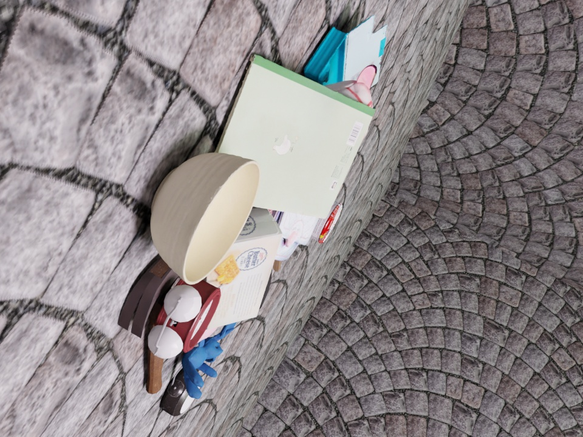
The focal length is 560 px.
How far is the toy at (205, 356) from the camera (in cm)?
103.1
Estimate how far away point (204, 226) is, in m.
0.57
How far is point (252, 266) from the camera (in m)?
0.78
